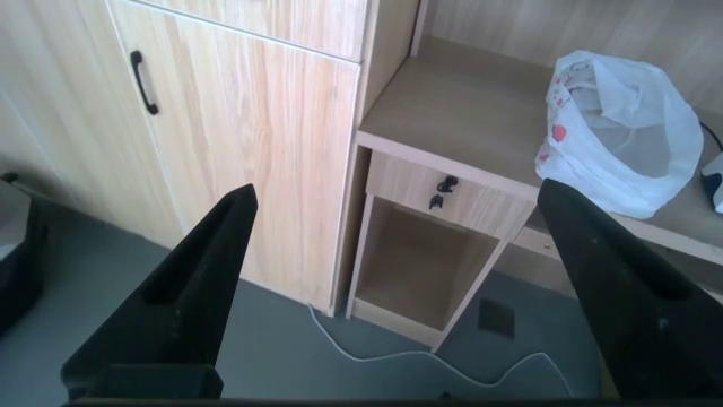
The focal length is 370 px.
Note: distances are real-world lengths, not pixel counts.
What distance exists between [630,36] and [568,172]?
42.8 centimetres

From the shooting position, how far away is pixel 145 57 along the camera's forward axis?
2.050 ft

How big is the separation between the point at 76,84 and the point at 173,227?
1.264 feet

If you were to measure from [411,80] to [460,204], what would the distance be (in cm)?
25.6

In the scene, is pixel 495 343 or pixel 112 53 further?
pixel 495 343

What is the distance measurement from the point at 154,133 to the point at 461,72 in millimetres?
625

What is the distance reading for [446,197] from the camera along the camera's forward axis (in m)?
0.63

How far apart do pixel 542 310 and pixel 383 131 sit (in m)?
0.85

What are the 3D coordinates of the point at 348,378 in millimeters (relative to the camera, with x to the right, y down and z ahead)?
(-27, 422, 953)

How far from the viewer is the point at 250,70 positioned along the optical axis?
0.58m

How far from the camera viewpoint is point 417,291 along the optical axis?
1.01 metres

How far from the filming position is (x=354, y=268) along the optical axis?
2.876ft

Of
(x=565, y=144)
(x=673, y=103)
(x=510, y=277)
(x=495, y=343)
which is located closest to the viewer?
(x=565, y=144)

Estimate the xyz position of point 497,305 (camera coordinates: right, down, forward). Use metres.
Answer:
(0.413, 0.281, 1.123)

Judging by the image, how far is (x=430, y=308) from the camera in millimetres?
986

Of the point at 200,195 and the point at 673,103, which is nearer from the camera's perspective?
the point at 673,103

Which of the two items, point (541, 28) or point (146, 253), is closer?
point (541, 28)

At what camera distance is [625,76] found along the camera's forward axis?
0.63m

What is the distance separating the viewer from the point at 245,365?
942 millimetres

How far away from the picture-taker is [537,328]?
109.2cm

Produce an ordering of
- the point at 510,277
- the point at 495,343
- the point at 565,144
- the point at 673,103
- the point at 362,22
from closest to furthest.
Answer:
the point at 362,22 < the point at 565,144 < the point at 673,103 < the point at 495,343 < the point at 510,277

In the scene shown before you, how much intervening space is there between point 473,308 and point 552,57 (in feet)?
2.28

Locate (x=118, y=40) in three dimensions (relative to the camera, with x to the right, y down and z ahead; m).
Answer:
(-0.399, -0.285, 0.620)
